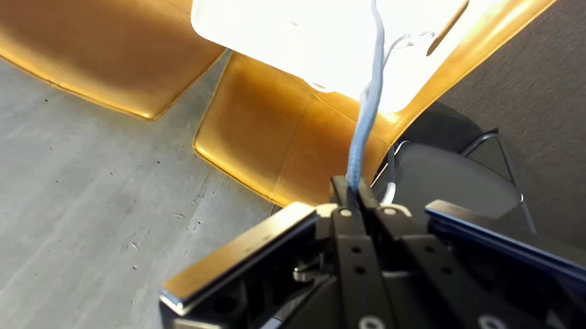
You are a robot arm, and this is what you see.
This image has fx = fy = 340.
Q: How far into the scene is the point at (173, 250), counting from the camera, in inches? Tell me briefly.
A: The depth of the point at (173, 250) is 23.0 inches.
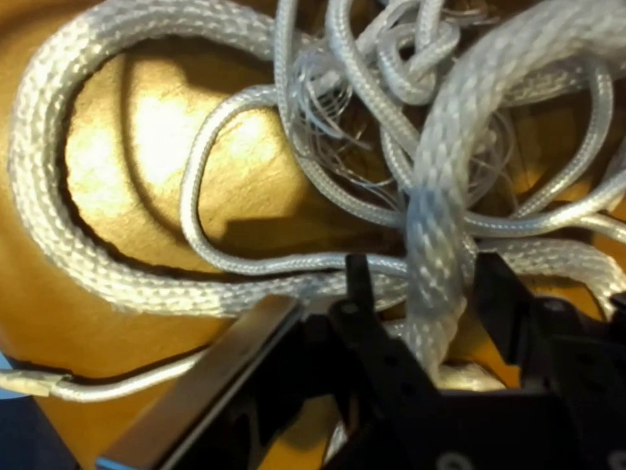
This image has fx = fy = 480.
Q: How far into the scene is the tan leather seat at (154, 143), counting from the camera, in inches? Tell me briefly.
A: The depth of the tan leather seat at (154, 143) is 6.8 inches.
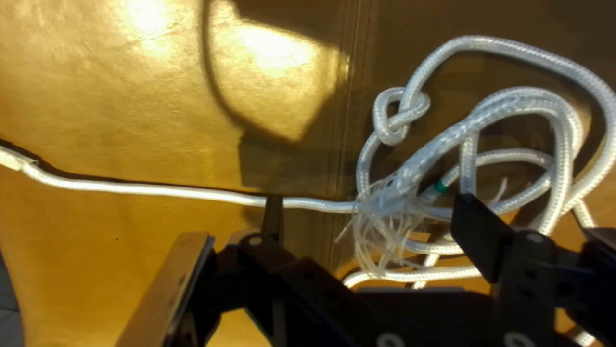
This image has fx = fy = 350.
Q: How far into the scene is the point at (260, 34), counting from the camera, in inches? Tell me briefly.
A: The depth of the point at (260, 34) is 6.5 inches.
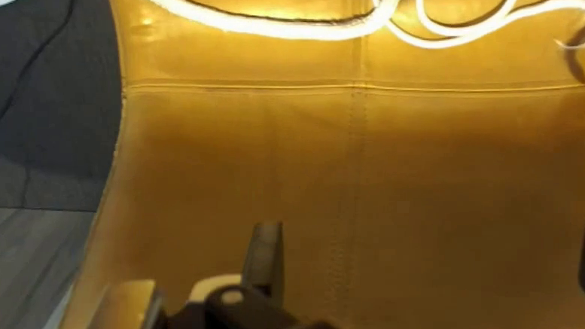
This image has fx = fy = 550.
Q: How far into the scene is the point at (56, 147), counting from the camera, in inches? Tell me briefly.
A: The depth of the point at (56, 147) is 62.2 inches.
